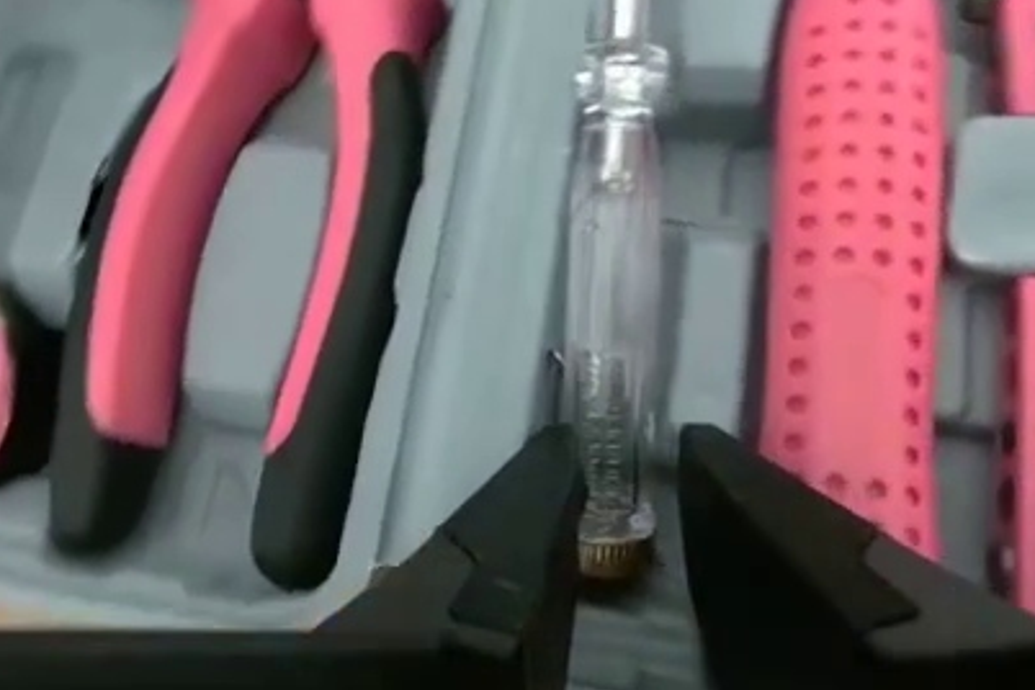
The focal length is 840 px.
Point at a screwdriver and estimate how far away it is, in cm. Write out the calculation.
Position in the image: (861, 68)
Endpoints: (774, 200), (941, 202)
Span in the image = sqrt((941 - 774)^2 + (202 - 200)^2) = 167 px
Actual span ≈ 2.0 cm
Depth = focal length * actual span / span in the image = 840 * 2.0 / 167 = 10.1 cm
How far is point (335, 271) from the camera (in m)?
0.113
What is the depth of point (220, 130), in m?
0.124
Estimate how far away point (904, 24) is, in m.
0.108
